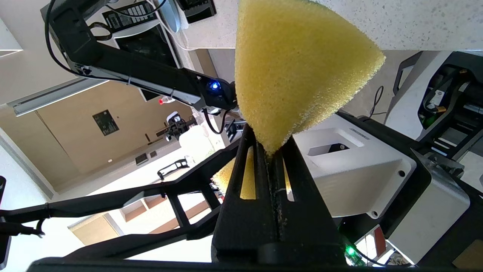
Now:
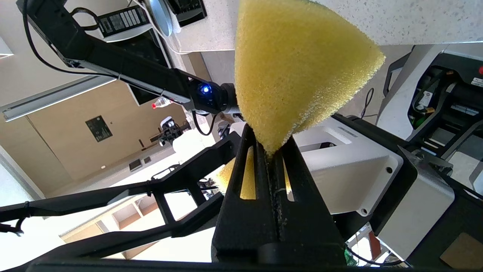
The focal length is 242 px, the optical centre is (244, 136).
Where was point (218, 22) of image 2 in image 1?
[228, 19]
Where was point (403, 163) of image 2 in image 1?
[416, 166]
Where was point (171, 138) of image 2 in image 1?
[177, 133]
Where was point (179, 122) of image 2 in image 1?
[185, 118]
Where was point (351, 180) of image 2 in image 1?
[363, 184]
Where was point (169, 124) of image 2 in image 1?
[176, 119]
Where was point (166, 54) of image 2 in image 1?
[173, 49]
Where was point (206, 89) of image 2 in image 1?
[215, 85]
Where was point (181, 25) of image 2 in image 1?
[189, 21]
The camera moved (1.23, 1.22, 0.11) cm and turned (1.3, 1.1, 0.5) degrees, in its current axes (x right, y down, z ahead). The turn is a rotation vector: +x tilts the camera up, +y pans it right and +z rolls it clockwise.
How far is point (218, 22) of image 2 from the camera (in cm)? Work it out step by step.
Same point in image 1: (228, 19)
Lens distortion: small
Corrected for the turn = (228, 19) rotated by (-1.3, -1.1, -0.5) degrees = (223, 26)
Parallax in x = 223 - 218 = 5 px, too small to triangulate
Estimated depth: about 70.0 cm
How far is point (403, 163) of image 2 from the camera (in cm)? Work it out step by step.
Same point in image 1: (416, 166)
Lens distortion: small
Corrected for the turn = (416, 166) rotated by (-1.3, -1.1, -0.5) degrees = (410, 170)
Parallax in x = 410 - 403 = 7 px, too small to triangulate
Estimated depth: about 38.6 cm
